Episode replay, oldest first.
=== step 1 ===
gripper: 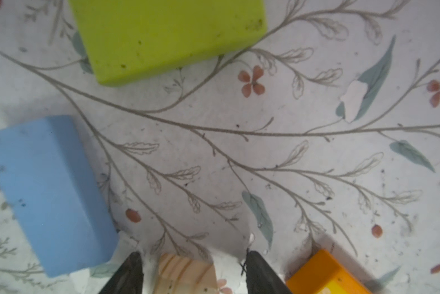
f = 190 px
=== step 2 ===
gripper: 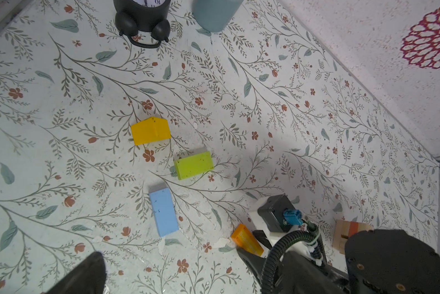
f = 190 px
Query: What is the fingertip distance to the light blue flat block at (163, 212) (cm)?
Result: 18.6 cm.
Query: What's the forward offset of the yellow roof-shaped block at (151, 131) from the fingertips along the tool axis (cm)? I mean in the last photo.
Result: 19.7 cm.
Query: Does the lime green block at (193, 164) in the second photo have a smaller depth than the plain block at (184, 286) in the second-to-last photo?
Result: No.
